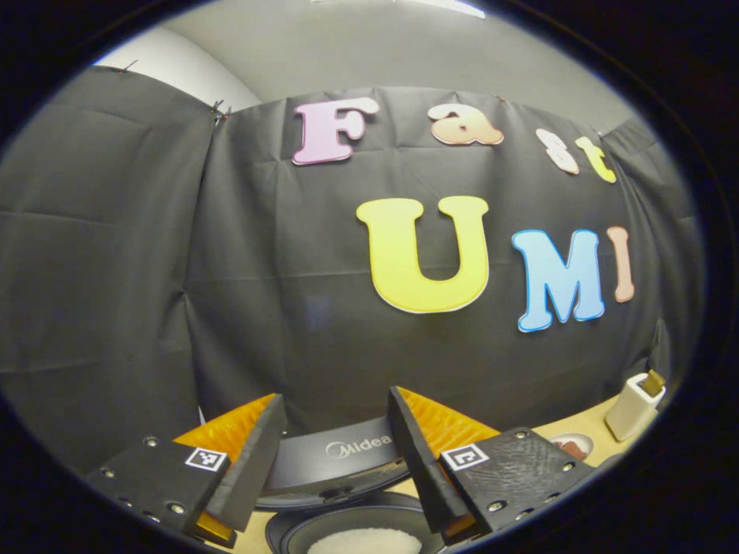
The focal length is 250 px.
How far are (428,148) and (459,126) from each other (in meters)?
0.20

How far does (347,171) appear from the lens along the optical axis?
2.268 feet

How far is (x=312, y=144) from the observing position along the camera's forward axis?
716mm

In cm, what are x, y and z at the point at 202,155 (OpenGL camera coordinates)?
(-65.2, 57.4, -70.6)

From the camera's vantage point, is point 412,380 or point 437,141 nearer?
point 412,380

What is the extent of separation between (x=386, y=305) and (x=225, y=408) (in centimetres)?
64.2

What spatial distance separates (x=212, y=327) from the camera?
62.4 centimetres

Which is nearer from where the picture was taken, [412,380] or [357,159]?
[412,380]

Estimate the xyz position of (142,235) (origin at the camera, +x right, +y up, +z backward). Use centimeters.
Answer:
(-65.1, 14.3, -47.6)

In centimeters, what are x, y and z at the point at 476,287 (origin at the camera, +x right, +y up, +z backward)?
(28.0, -3.0, -59.7)

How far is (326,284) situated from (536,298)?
1.981 ft

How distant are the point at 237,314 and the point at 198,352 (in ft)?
0.71

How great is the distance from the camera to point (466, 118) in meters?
0.69

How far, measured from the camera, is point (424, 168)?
67.0 cm

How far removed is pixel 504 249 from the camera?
2.001 ft

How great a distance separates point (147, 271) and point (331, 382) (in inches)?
25.38

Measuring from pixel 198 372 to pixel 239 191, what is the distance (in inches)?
28.00

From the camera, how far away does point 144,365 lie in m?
0.42

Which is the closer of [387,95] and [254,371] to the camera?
[254,371]

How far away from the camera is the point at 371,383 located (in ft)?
1.95

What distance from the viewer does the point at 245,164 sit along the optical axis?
2.353 ft
